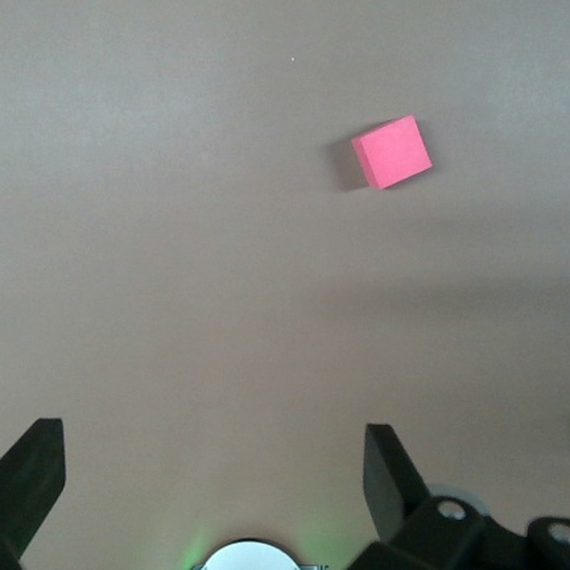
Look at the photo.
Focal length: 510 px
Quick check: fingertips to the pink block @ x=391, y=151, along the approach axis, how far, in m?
The pink block @ x=391, y=151 is 0.387 m ahead.
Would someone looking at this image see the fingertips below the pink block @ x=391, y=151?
Yes.
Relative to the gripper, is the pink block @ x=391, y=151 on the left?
no
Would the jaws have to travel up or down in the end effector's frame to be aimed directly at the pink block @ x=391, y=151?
You'd move up.
